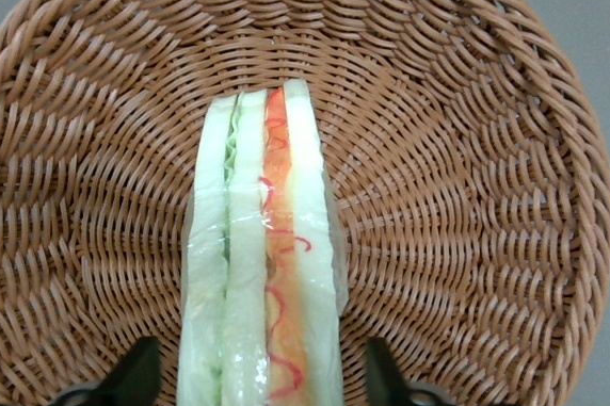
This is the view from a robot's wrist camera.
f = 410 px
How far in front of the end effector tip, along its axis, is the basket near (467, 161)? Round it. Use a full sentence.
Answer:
The axial distance from the jaws to the basket near (467, 161) is 6 cm.
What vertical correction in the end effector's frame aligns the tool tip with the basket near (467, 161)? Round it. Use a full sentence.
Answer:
The TCP, moving up or down in the gripper frame to center on the basket near (467, 161), needs to go 7 cm up.
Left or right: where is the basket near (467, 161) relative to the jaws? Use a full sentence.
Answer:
From the hand's current position, the basket near (467, 161) is to the right.
